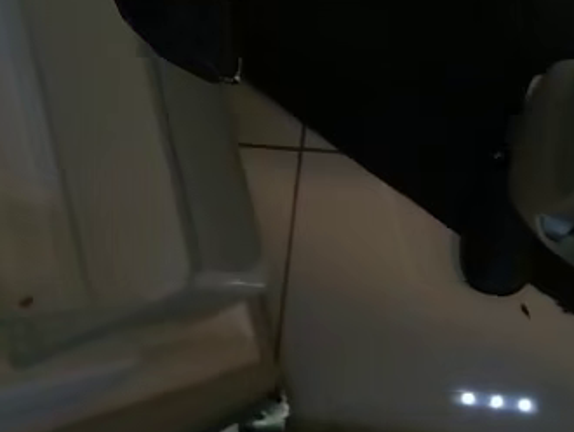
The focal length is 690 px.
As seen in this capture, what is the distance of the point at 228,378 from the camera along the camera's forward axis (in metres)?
0.493

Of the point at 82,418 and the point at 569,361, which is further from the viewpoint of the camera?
the point at 569,361

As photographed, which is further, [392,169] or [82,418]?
[392,169]

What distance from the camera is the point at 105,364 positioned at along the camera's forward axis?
1.066ft

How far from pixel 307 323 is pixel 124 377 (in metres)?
0.315

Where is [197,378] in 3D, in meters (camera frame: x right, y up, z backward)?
(-0.051, -0.095, -0.431)

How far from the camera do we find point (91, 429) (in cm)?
31.6

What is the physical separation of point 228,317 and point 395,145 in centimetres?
22.9

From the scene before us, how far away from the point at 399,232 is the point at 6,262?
0.375m

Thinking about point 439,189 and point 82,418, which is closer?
point 82,418

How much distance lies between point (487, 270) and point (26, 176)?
399 mm

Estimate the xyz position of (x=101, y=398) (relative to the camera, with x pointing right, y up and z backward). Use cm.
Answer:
(-7.9, -7.8, -32.3)

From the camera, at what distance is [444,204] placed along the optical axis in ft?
2.032

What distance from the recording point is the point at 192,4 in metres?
0.094

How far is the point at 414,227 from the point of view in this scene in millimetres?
624

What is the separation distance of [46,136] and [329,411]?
1.255ft

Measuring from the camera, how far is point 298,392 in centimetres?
63.6

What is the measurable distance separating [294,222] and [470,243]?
0.533ft

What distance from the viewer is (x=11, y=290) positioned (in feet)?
1.065

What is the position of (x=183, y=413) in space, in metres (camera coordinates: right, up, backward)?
(-0.055, -0.108, -0.404)

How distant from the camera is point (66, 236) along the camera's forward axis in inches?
13.47
